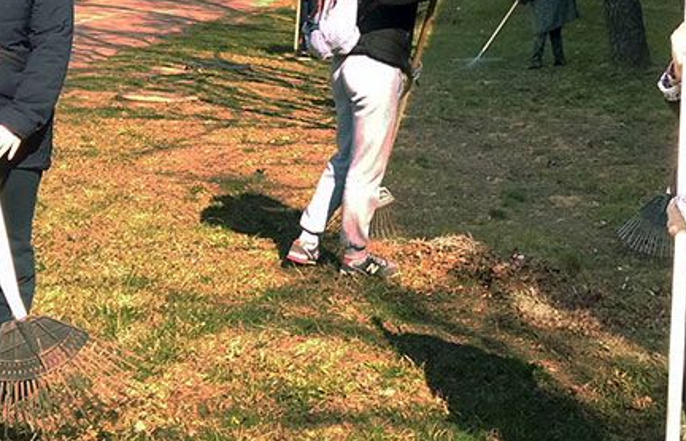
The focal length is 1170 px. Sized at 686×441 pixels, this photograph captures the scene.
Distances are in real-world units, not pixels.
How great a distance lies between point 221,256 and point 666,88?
374 centimetres

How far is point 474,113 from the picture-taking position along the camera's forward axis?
13.0 metres

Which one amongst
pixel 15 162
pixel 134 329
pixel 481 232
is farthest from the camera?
pixel 481 232

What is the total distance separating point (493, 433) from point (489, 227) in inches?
138

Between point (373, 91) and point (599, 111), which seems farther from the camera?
point (599, 111)

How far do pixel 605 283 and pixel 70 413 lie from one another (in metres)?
3.36

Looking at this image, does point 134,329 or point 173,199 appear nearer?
point 134,329

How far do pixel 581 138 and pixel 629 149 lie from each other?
0.77 m

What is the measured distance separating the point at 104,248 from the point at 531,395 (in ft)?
9.91

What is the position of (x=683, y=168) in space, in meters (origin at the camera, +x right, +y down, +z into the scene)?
(0.88, -0.13, 2.99)

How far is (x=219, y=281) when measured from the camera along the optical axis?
620 cm

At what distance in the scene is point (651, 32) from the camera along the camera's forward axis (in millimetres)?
23353

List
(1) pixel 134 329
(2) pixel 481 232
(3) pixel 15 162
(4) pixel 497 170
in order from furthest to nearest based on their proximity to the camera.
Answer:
(4) pixel 497 170 → (2) pixel 481 232 → (1) pixel 134 329 → (3) pixel 15 162

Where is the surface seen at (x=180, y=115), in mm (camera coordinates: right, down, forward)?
(-1639, -1066, 12033)

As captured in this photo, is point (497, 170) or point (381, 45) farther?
point (497, 170)

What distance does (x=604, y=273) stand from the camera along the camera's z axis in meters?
6.72

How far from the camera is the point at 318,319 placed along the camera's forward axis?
5.61m

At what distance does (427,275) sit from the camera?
6.54 meters

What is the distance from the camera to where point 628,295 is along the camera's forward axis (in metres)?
6.28

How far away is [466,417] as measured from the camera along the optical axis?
4512 millimetres

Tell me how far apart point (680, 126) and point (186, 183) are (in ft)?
19.9

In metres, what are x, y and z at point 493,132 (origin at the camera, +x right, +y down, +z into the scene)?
(1.51, -0.89, 11.76)

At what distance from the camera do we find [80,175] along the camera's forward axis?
29.0 ft
